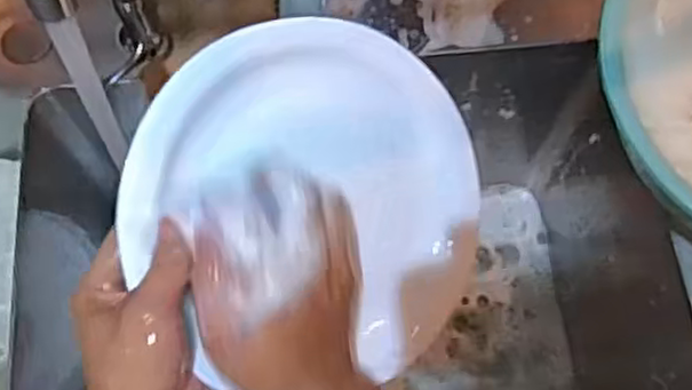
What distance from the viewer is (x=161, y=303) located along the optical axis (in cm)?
41.5

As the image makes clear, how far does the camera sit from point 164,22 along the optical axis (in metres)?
0.681

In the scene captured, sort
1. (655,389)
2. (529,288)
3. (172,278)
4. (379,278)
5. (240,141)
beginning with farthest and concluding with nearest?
(529,288) → (655,389) → (379,278) → (240,141) → (172,278)

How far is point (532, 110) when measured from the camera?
2.685ft

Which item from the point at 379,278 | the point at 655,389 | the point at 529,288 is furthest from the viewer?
the point at 529,288

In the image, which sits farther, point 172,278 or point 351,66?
point 351,66

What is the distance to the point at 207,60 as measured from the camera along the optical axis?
0.448 metres

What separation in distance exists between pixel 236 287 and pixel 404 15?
0.362m

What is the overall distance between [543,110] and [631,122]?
0.923ft

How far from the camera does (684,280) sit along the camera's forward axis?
0.607m

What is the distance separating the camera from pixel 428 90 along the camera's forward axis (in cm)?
50.9

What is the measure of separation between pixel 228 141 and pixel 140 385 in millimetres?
142

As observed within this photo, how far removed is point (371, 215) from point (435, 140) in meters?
0.066

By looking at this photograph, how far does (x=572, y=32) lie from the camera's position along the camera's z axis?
0.685m

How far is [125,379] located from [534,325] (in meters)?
0.641

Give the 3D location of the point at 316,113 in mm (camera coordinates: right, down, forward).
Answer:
(-18, -50, 485)

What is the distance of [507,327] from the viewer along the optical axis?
37.33 inches

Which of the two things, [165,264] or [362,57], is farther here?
[362,57]

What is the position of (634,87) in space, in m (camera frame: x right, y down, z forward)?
(0.210, -0.078, 0.556)

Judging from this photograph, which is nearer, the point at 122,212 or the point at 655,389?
the point at 122,212

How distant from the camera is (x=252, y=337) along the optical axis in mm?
420

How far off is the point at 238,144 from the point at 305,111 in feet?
0.156

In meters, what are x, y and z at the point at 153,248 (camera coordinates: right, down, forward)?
(-0.103, 0.029, 0.431)
